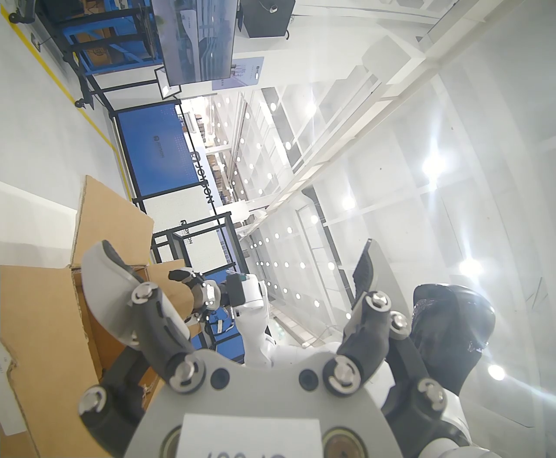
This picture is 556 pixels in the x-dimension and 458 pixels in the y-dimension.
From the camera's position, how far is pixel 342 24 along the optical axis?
3295mm

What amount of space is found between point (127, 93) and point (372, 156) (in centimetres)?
509.4

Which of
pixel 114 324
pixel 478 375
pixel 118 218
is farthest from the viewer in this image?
pixel 478 375

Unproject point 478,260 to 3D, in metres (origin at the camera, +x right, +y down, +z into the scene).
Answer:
(4.115, 0.522, 3.765)

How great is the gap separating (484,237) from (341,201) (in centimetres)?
302.4

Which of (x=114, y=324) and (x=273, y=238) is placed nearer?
(x=114, y=324)

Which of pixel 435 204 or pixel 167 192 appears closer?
pixel 167 192

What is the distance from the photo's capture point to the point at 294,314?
704.7 centimetres

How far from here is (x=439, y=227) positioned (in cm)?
407.1

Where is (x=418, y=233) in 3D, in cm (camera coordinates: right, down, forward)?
(325.9, 2.2, 433.2)

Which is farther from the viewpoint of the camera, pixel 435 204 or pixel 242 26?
pixel 435 204

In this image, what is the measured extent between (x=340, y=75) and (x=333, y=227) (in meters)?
3.600

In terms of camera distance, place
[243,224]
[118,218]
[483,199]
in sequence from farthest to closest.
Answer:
[243,224] → [483,199] → [118,218]

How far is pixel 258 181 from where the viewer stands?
6.727m

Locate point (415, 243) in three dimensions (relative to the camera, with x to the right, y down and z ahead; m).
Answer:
(3.228, 0.228, 4.371)

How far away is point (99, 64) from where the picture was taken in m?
2.252

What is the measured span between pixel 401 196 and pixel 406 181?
1.126 ft

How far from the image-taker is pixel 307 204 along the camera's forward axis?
21.141 feet

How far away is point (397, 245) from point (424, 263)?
62.5 cm

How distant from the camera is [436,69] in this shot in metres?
4.065

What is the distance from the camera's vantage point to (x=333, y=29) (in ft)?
10.769

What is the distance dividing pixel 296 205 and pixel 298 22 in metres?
4.365

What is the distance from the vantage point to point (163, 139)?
325.6cm
